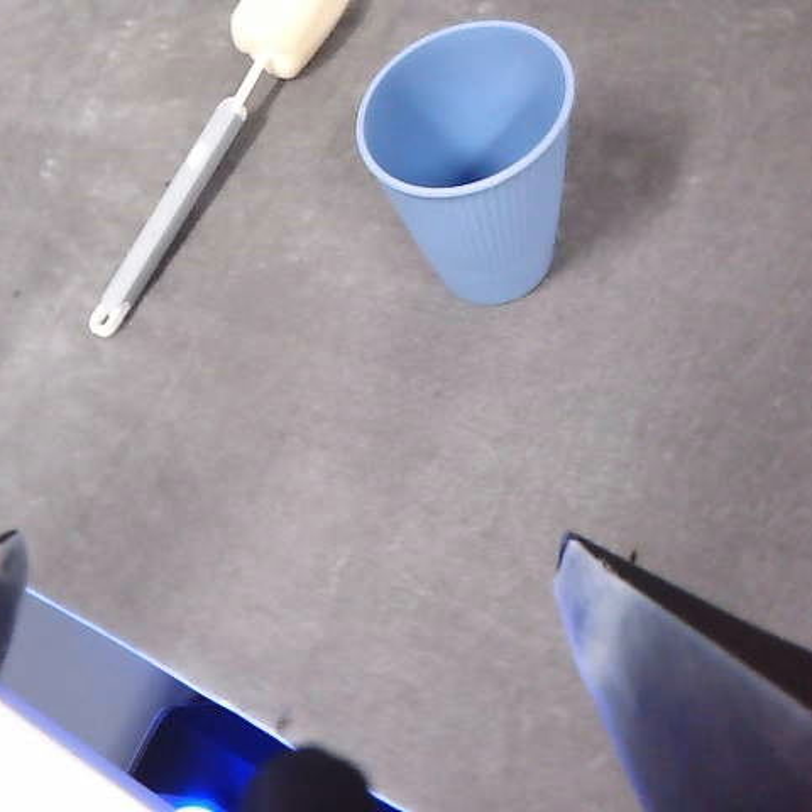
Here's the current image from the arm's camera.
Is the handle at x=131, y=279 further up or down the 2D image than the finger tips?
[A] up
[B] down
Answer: [A] up
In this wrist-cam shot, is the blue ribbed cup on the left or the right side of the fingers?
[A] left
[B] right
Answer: [B] right
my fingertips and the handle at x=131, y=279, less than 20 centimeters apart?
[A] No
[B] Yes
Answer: [A] No
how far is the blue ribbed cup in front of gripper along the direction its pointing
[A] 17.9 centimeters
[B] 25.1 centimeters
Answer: [B] 25.1 centimeters
